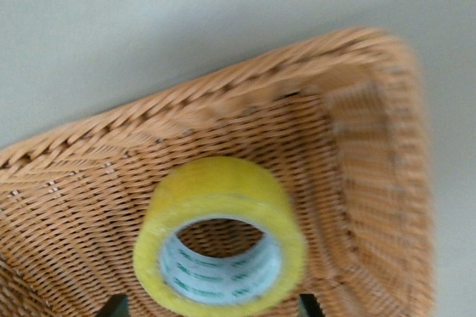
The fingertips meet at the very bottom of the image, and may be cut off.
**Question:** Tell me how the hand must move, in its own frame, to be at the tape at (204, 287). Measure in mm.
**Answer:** left: 12, down: 25, forward: 79

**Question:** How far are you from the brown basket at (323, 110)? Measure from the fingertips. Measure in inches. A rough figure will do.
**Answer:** 6

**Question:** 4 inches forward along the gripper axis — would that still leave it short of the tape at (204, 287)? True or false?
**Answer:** False.

